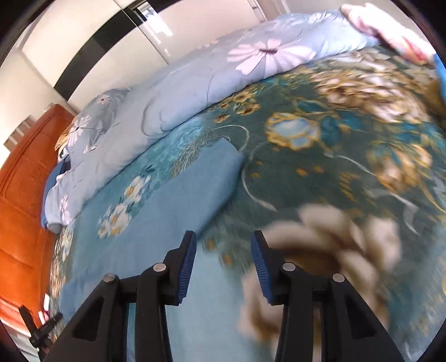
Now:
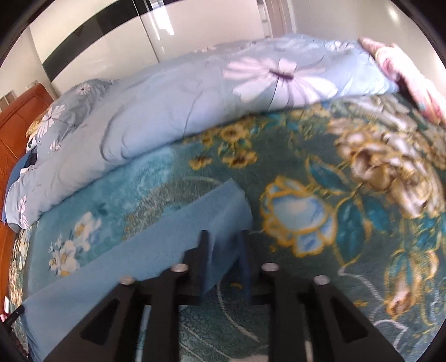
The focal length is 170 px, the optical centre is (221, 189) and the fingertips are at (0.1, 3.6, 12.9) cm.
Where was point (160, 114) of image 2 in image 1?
[186, 94]
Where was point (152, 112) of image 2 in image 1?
[180, 95]
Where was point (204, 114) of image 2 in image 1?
[218, 88]
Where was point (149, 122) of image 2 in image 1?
[179, 102]
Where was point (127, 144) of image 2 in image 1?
[164, 120]
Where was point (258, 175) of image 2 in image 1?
[261, 115]
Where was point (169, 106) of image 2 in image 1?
[191, 89]
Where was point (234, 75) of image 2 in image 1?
[235, 58]
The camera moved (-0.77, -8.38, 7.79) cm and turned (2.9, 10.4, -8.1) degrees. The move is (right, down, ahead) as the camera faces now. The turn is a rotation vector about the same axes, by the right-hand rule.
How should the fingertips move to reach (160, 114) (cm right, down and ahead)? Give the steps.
Match in image 1: (186, 94)
Lens distortion: too large to triangulate
Depth by eye ≈ 25.2 cm
Right of the camera ≈ -10.3 cm
Down from the camera ≈ -12.6 cm
Offset = (right, down, depth) − fingertips = (-10.3, -12.6, 25.2) − (0.1, 3.6, 12.9) = (-10.4, -16.2, 12.3) cm
Between the fingers? no
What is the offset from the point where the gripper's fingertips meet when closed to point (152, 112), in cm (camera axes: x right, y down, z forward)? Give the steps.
Match in image 1: (180, 95)
Lens distortion: too large to triangulate
Depth by eye ≈ 26.1 cm
Right of the camera ≈ -12.3 cm
Down from the camera ≈ -13.6 cm
Offset = (right, down, depth) − fingertips = (-12.3, -13.6, 26.1) − (0.1, 3.6, 12.9) = (-12.4, -17.2, 13.2) cm
Between the fingers? no
